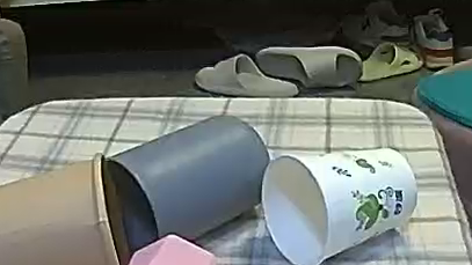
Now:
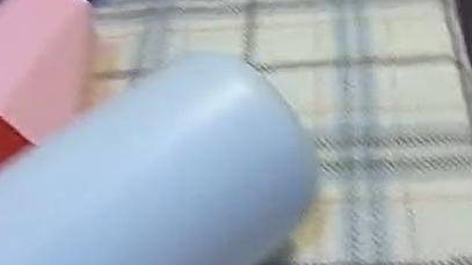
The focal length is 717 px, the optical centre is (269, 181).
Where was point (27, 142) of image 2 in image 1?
out of view
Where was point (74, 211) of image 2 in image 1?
out of view
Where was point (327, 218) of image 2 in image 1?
out of view
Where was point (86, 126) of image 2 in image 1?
out of view
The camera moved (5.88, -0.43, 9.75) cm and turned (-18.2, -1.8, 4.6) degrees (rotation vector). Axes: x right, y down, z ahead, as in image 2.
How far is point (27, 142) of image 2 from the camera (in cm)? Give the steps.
Match in image 1: out of view, so can't triangulate
Depth ≈ 22.4 cm
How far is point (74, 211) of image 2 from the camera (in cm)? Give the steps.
Match in image 1: out of view, so can't triangulate
Depth ≈ 18.0 cm
